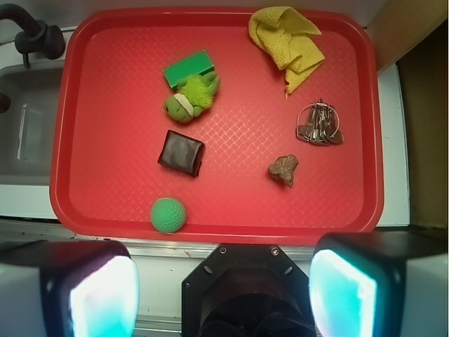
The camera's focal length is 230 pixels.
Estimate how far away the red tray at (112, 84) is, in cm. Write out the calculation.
True size: about 41.5 cm
Opposite edges: (56, 122), (379, 129)
Size in pixels = sqrt((379 - 56)^2 + (129 - 122)^2) = 323 px
Depth = focal length * true size / size in pixels = 230 * 41.5 / 323 = 29.6 cm
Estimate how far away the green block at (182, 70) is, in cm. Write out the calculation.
True size: about 6.0 cm
Opposite edges: (166, 79), (209, 58)
Size in pixels = sqrt((209 - 166)^2 + (79 - 58)^2) = 48 px
Depth = focal length * true size / size in pixels = 230 * 6.0 / 48 = 28.8 cm
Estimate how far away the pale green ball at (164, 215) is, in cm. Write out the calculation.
True size: about 4.0 cm
Opposite edges: (151, 215), (186, 215)
Size in pixels = 186 - 151 = 35 px
Depth = focal length * true size / size in pixels = 230 * 4.0 / 35 = 26.3 cm
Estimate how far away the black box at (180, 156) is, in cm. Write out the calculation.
True size: about 4.1 cm
Opposite edges: (176, 169), (188, 137)
Size in pixels = sqrt((188 - 176)^2 + (169 - 137)^2) = 34 px
Depth = focal length * true size / size in pixels = 230 * 4.1 / 34 = 27.7 cm
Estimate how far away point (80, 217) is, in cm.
28.9
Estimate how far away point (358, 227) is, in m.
0.274
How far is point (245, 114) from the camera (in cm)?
29.9
